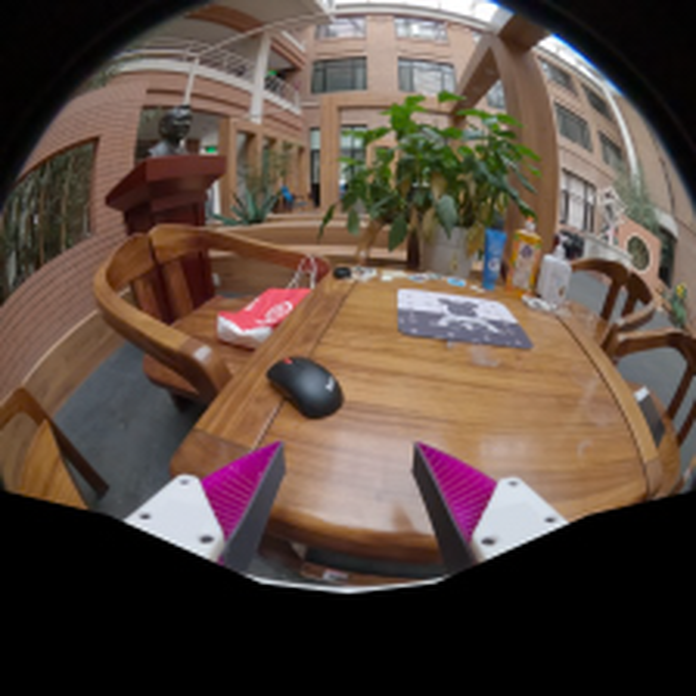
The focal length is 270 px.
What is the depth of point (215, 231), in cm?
89.6
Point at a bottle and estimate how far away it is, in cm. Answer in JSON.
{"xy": [554, 278], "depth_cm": 55.9}
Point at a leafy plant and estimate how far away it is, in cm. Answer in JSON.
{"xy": [452, 178], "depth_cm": 92.8}
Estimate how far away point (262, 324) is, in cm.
72.3
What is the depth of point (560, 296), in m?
0.575
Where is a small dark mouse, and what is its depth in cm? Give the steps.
Location: (309, 386)
Edge pixels: (292, 400), (321, 371)
Span in the image = √((321 − 292)² + (400 − 371)²) = 41 px
Physical span ≈ 4.4 cm
Distance = focal length × physical span / span in the image = 270 × 4.4 / 41 = 29.0 cm
